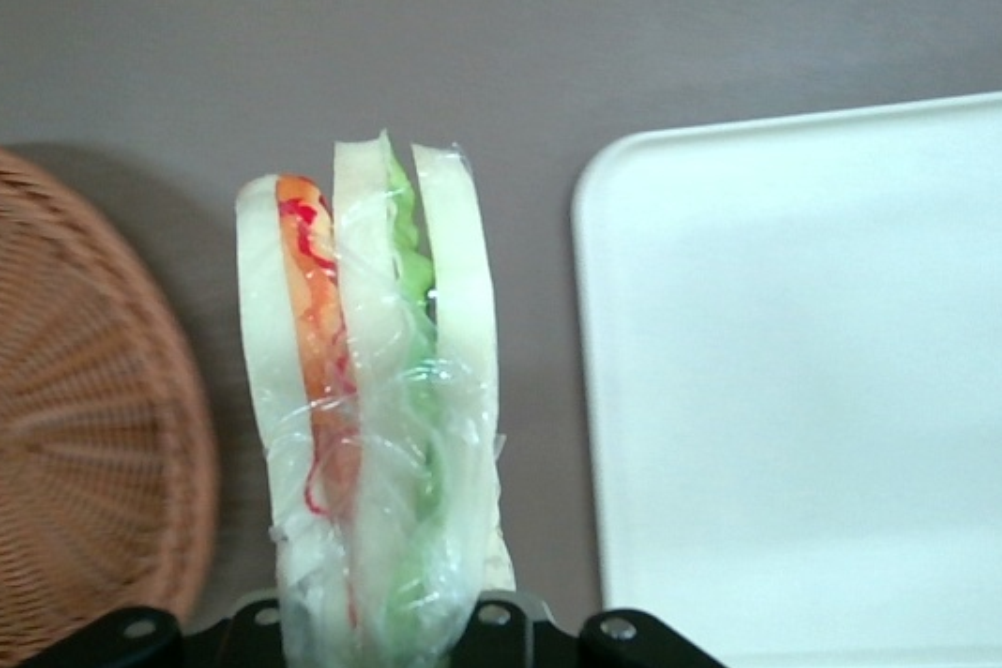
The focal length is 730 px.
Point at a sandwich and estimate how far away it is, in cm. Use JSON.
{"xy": [374, 430], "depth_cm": 12.7}
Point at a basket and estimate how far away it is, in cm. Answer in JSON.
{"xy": [6, 430], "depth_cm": 35.5}
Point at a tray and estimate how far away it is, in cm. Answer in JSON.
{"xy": [830, 393], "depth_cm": 32.3}
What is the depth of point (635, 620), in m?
0.113
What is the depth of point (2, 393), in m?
0.353
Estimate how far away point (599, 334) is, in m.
0.329
